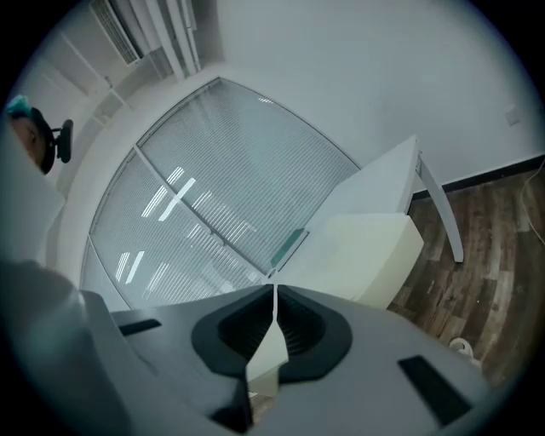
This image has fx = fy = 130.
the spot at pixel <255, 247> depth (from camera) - 793 mm
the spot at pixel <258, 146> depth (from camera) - 852 mm
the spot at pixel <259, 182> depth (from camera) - 830 mm
